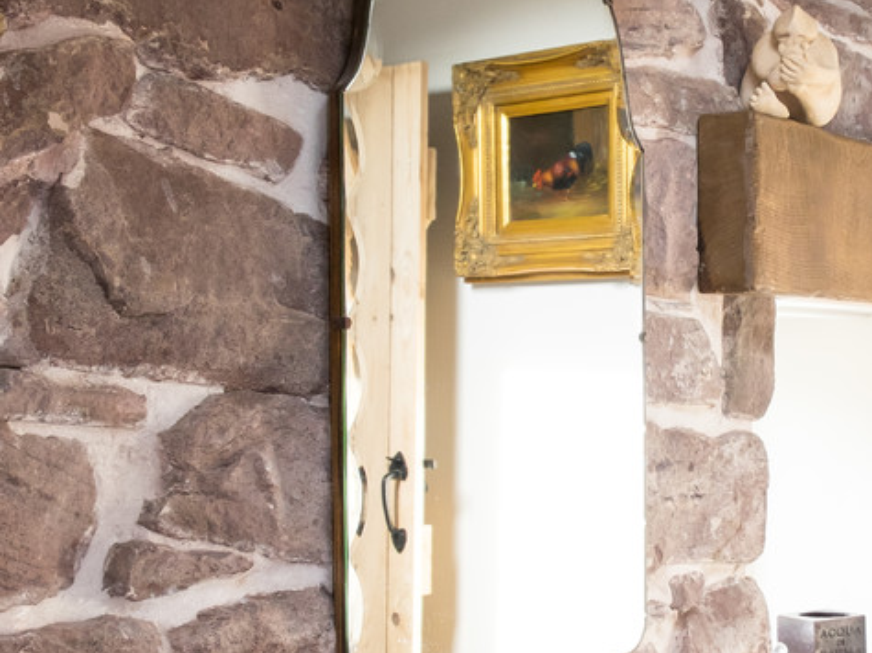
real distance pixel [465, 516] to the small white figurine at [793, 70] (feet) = 2.4
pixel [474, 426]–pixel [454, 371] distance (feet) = 0.2
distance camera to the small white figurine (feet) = 8.6
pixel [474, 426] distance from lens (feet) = 7.3
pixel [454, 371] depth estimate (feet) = 7.2
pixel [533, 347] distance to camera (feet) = 7.6
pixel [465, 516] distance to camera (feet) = 7.2
